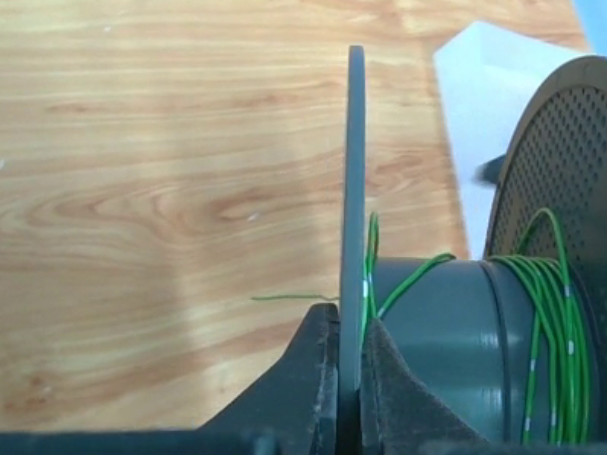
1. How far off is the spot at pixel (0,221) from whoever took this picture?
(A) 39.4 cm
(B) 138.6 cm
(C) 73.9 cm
A
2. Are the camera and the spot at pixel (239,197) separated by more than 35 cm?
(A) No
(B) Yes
B
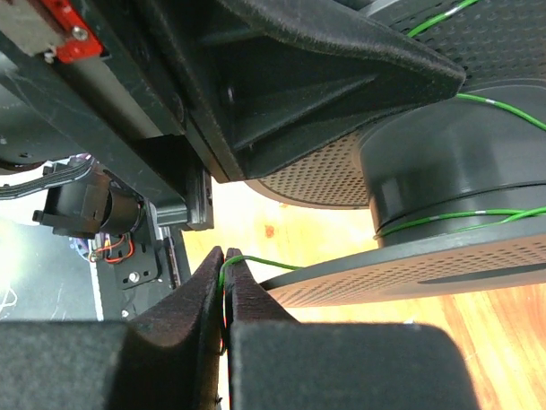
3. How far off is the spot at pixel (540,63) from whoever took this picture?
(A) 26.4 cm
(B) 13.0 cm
B
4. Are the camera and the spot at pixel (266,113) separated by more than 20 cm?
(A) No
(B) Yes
A
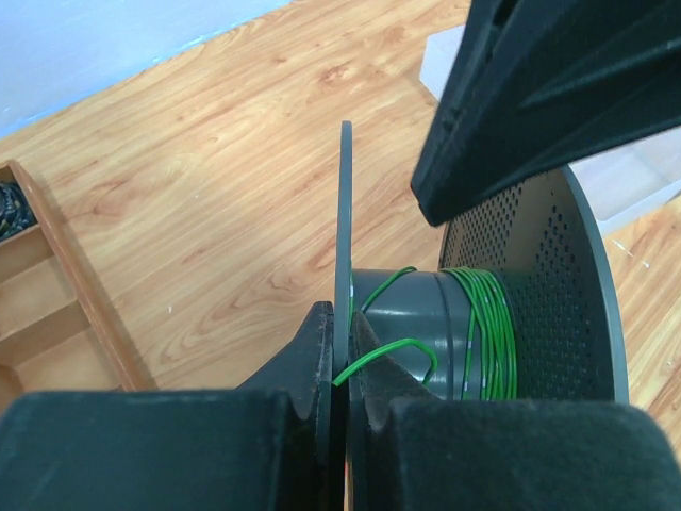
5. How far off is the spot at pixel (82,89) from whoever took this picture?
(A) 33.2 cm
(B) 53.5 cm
B
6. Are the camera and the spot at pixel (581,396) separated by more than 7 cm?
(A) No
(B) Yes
B
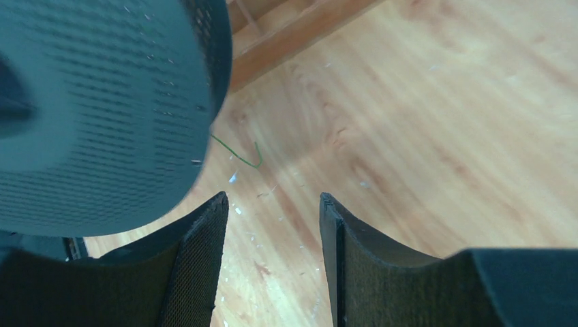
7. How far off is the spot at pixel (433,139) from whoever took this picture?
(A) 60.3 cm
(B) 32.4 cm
B
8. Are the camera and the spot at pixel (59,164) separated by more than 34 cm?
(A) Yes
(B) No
B
